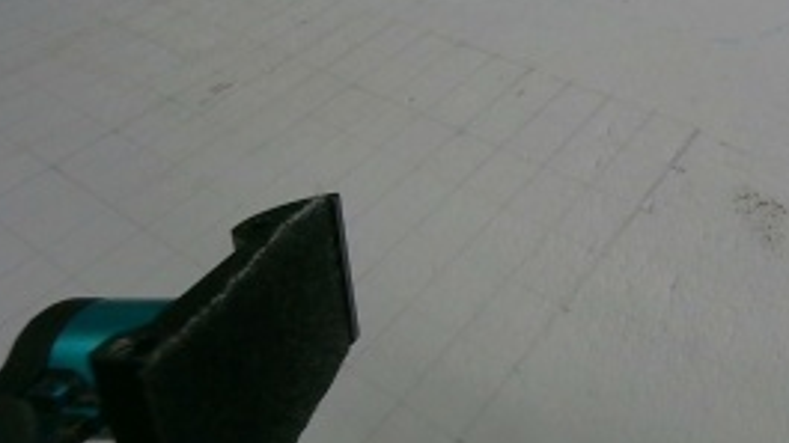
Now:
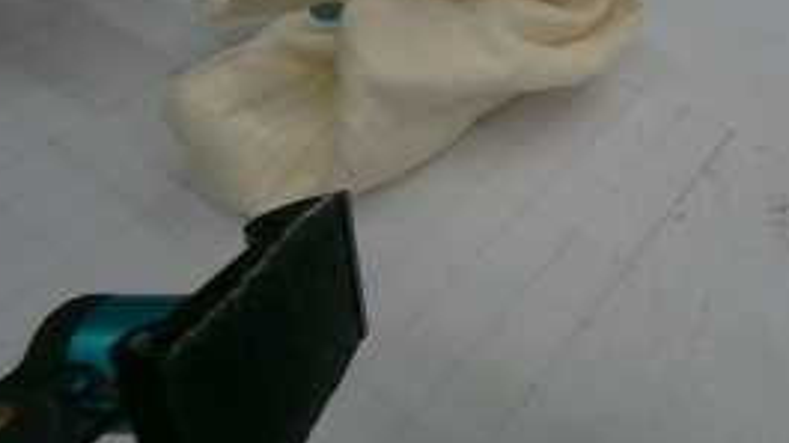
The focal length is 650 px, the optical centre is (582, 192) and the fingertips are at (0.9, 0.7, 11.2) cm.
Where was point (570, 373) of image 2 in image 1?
[549, 353]
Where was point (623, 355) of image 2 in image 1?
[599, 335]
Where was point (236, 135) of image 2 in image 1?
[228, 151]
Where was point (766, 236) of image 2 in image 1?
[731, 222]
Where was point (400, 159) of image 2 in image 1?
[385, 166]
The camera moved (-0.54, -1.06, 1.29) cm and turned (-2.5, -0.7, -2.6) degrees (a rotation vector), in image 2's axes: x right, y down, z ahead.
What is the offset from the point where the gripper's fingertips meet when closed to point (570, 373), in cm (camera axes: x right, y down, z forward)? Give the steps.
Match in image 1: (549, 353)
Lens distortion: small
Without the rotation = (549, 353) rotated by (2.5, 0.7, 2.6) degrees = (551, 322)
Shift in y = 322 − 373 = -51 px
Pixels from centre = 322 − 192 = 130 px
Depth = (focal length × move down − pixels from centre × move ahead) / shift = (650 × (-1.06) − 130 × 1.29) / (-51) = (-689 − 167.7) / (-51) = -856.7 / (-51) = 16.8 cm
Right of the camera = (x − centre x) × depth / focal length = (570 − 582) × 16.8 / 650 = -0.3 cm
Down from the camera = (y − centre y) × depth / focal length = (373 − 192) × 16.8 / 650 = 4.7 cm
From the fingertips = (right, down, depth) − fingertips = (-0.3, 4.7, 16.8) − (0.9, 0.7, 11.2) = (-1.2, 4.0, 5.6) cm
Would the fingertips close on that exact spot? no
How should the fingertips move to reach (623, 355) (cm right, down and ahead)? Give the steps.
Match in image 1: (599, 335)
Lens distortion: small
Without the rotation = (599, 335) rotated by (2.5, 0.7, 2.6) degrees = (601, 306)
Shift in y = 306 − 355 = -49 px
Pixels from centre = 306 − 192 = 114 px
Depth = (focal length × move down − pixels from centre × move ahead) / shift = (650 × (-1.06) − 114 × 1.29) / (-49) = (-689 − 147.06) / (-49) = -836.06 / (-49) = 17.1 cm
Right of the camera = (x − centre x) × depth / focal length = (623 − 582) × 17.1 / 650 = 1.1 cm
Down from the camera = (y − centre y) × depth / focal length = (355 − 192) × 17.1 / 650 = 4.3 cm
From the fingertips = (right, down, depth) − fingertips = (1.1, 4.3, 17.1) − (0.9, 0.7, 11.2) = (0.2, 3.6, 5.9) cm
Would the fingertips close on that exact spot? no
